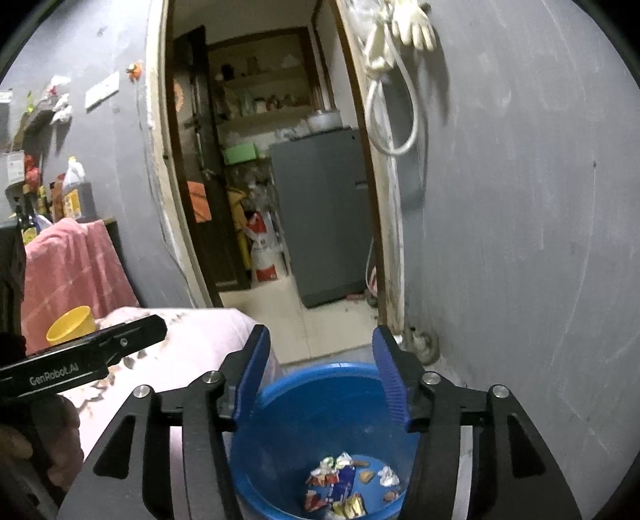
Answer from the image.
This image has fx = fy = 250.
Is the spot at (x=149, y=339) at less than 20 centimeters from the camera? Yes.
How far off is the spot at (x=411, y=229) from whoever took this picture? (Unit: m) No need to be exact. 0.80
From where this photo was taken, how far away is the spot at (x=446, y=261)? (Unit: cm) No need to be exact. 70
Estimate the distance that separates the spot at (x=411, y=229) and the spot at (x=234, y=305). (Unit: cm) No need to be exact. 115
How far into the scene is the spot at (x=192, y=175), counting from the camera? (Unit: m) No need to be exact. 1.34
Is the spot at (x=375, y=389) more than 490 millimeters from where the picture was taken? No.
